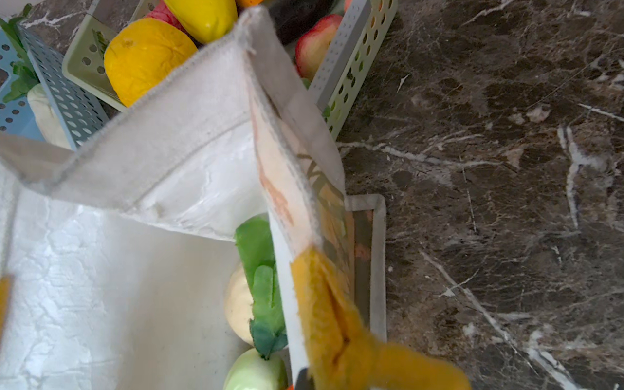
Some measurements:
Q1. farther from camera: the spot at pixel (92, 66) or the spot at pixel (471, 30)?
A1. The spot at pixel (92, 66)

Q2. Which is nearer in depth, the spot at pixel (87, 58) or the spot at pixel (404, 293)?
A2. The spot at pixel (404, 293)

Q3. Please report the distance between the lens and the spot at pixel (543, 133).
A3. Approx. 9.4 inches

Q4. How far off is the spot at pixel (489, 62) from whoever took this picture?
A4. Approx. 10.4 inches

